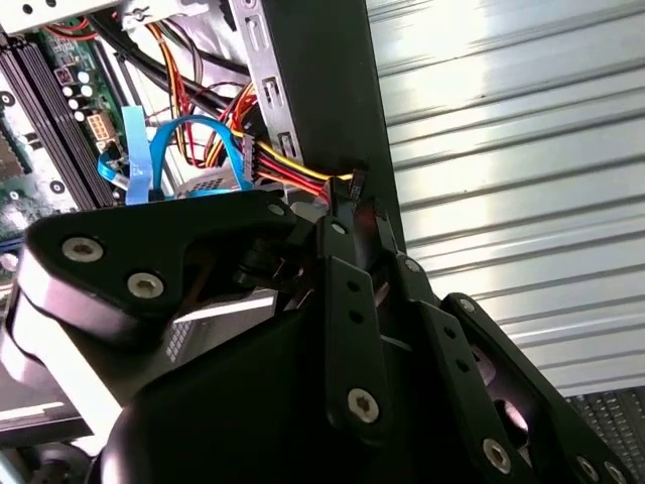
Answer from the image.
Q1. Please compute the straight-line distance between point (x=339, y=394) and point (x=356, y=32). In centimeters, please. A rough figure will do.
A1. approximately 13 centimeters

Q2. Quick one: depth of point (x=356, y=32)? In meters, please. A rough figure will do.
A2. approximately 0.15 meters

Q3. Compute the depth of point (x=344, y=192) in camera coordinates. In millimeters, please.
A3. approximately 155 millimeters

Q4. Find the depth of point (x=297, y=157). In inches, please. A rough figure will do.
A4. approximately 7 inches

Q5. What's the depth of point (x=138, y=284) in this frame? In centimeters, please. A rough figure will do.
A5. approximately 7 centimeters

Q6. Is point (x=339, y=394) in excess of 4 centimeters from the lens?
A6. yes

